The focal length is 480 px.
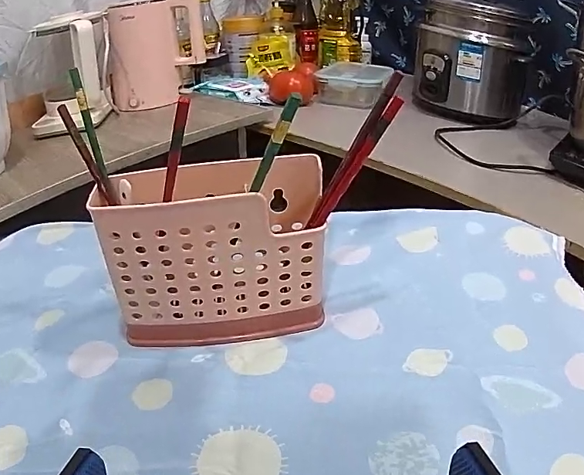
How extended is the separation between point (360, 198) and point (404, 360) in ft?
1.914

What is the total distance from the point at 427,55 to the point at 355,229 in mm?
555

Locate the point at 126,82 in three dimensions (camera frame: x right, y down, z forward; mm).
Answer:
(-325, -323, 892)

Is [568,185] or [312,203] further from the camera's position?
[568,185]

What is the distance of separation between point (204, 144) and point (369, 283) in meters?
0.517

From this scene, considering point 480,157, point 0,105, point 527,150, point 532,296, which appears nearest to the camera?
point 532,296

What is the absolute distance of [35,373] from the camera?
1.267 feet

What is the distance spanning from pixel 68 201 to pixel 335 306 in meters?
0.472

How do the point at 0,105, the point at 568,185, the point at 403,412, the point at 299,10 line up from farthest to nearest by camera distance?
the point at 299,10 → the point at 568,185 → the point at 0,105 → the point at 403,412

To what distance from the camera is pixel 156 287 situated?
15.42 inches

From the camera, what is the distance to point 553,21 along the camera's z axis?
3.105 ft

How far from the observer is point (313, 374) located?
0.386 meters

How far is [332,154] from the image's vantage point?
0.799 m

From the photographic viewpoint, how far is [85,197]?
0.712 metres

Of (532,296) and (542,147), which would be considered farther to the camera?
(542,147)

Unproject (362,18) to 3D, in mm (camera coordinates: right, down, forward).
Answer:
(189, -598, 1194)

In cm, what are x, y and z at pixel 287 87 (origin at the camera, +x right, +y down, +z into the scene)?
(-0.8, -31.6, 97.3)

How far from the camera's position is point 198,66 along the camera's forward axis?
107.0cm

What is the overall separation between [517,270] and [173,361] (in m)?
0.369

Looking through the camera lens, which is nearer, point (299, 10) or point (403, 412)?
point (403, 412)

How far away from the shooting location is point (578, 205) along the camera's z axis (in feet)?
2.125

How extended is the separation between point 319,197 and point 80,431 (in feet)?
0.918

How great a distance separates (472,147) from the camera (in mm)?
819
